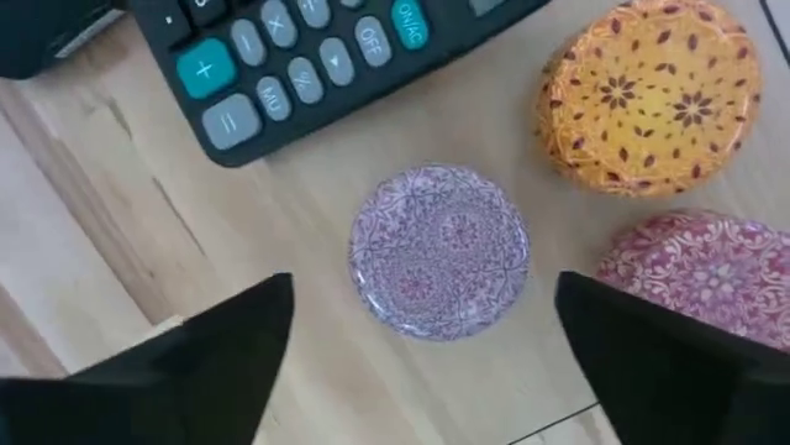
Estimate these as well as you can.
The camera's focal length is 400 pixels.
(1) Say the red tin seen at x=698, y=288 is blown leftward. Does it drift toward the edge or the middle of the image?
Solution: the middle
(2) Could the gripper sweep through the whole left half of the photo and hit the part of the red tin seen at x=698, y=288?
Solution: no
